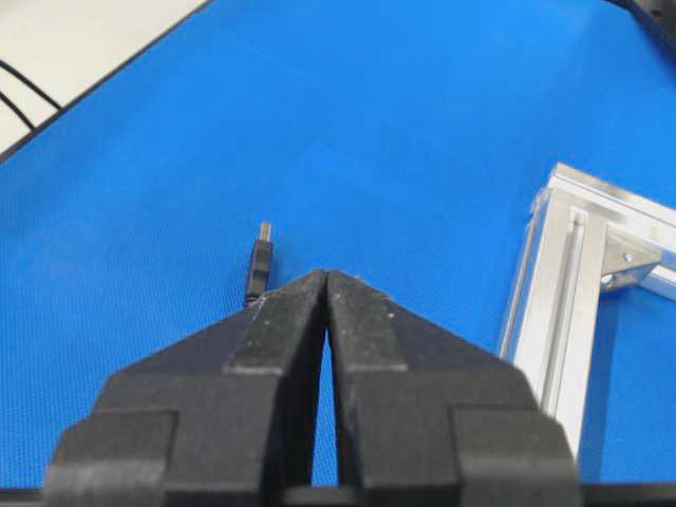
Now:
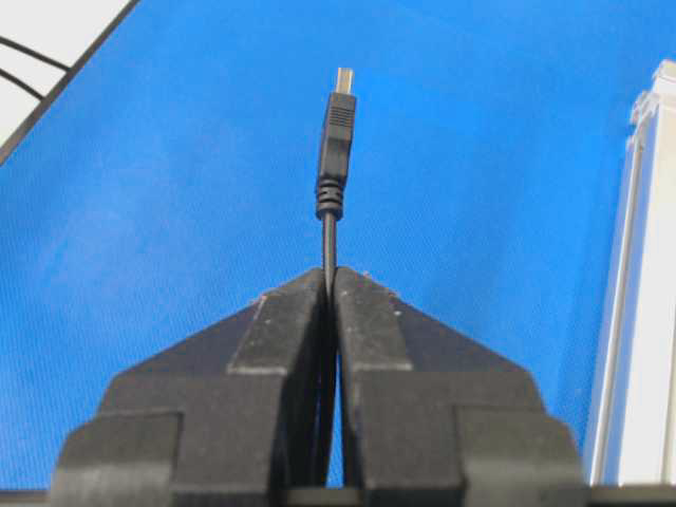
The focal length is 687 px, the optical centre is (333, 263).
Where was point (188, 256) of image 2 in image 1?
[144, 266]
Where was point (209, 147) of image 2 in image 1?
[175, 183]
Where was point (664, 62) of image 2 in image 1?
[558, 165]
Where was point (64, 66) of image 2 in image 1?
[57, 104]
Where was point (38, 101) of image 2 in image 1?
[28, 130]
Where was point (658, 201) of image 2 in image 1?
[542, 266]
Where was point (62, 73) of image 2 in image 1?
[54, 110]
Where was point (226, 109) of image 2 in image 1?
[194, 156]
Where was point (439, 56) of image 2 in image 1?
[379, 142]
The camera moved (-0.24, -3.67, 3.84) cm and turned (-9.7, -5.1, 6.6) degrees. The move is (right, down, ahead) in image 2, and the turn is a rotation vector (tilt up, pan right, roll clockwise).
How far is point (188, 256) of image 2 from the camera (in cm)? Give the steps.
Same point in image 1: (144, 266)
Lens distortion: small
With the camera's turn undone = (144, 266) rotated by (9.7, 5.1, -6.6) degrees = (202, 168)
Shift in y = 168 - 256 = -88 px
Pixels from centre = 168 - 263 = -95 px
Depth = (focal length * move down - pixels from centre * move ahead) / shift = (687 * (-3.67) - (-95) * 3.84) / (-88) = (-2521.29 - (-364.8)) / (-88) = -2156.49 / (-88) = 24.5 cm
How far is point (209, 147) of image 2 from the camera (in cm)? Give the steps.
Same point in image 1: (175, 183)
Lens distortion: small
With the camera's turn undone = (175, 183) rotated by (9.7, 5.1, -6.6) degrees = (219, 80)
Shift in y = 80 - 147 = -67 px
Pixels from centre = 80 - 263 = -183 px
Depth = (focal length * move down - pixels from centre * move ahead) / shift = (687 * (-3.67) - (-183) * 3.84) / (-67) = (-2521.29 - (-702.72)) / (-67) = -1818.57 / (-67) = 27.1 cm
